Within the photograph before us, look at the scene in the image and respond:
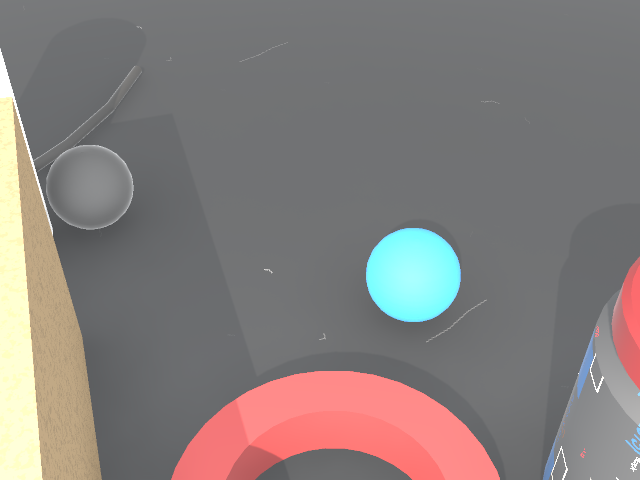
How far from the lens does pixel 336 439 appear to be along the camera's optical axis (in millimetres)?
308

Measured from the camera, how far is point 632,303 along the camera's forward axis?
223mm

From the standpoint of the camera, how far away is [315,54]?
1.703ft

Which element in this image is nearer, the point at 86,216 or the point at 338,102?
the point at 86,216

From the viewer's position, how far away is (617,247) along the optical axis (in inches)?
15.48

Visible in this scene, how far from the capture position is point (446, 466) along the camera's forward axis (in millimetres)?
280

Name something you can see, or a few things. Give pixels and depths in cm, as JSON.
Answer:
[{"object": "ball", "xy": [413, 275], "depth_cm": 33.1}]

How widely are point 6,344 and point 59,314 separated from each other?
0.081m

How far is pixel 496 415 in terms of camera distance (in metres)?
0.323

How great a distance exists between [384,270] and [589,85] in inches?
9.18

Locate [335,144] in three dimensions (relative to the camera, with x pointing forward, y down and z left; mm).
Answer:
(451, -52, -8)

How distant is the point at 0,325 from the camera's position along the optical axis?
0.198 meters

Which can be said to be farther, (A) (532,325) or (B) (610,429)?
(A) (532,325)

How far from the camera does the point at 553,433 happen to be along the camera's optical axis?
0.318 metres

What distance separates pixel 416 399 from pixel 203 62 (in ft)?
0.952

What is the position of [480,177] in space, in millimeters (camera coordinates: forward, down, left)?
(431, -32, -83)

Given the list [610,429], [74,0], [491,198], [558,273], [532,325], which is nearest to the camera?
[610,429]

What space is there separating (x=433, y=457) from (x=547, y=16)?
14.66 inches
